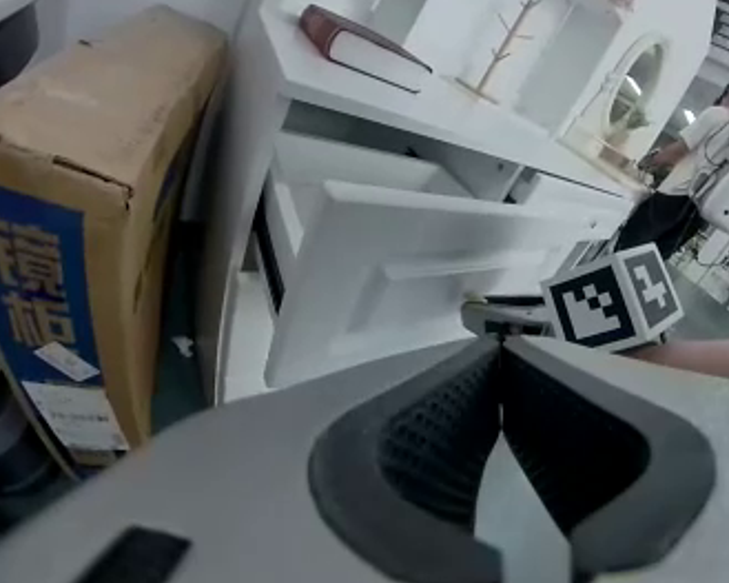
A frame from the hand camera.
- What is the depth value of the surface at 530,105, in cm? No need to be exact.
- 99 centimetres
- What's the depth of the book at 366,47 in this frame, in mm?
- 365 millimetres
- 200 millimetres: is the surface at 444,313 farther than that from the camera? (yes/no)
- yes
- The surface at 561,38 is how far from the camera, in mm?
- 813 millimetres
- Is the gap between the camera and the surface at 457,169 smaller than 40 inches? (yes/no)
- yes
